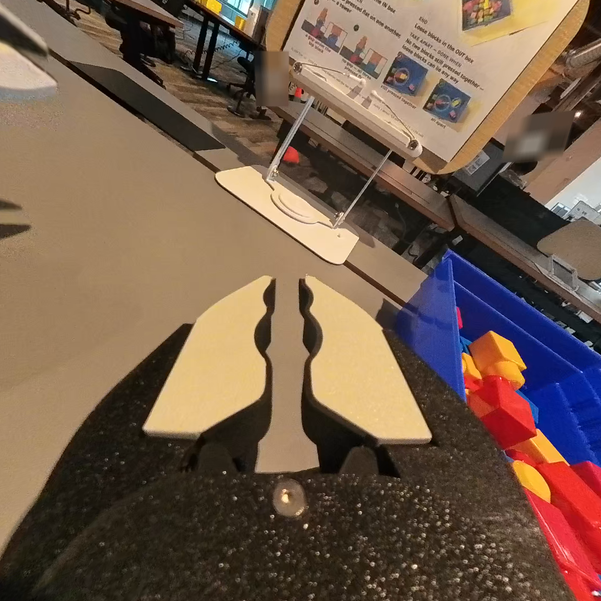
distance from the table at pixel [93, 233] to the white stand at pixel [289, 211]	11 inches
depth of the illustrated instruction board at pixel [407, 30]	14 inches
the point at [529, 269] → the illustrated instruction board at pixel [407, 30] length	57 inches
